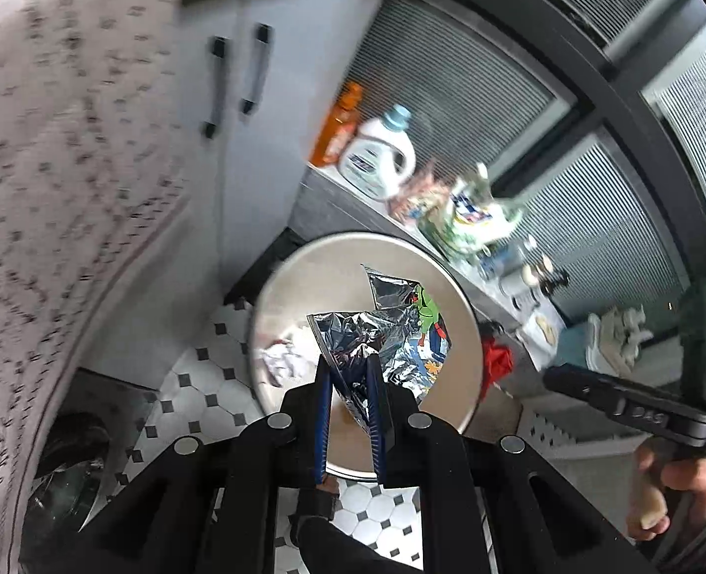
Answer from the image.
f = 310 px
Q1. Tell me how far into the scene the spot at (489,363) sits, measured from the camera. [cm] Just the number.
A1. 95.8

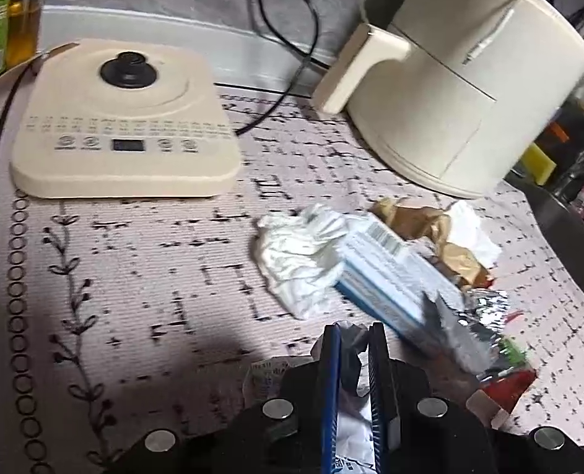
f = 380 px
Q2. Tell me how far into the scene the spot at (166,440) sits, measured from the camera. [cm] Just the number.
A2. 6.8

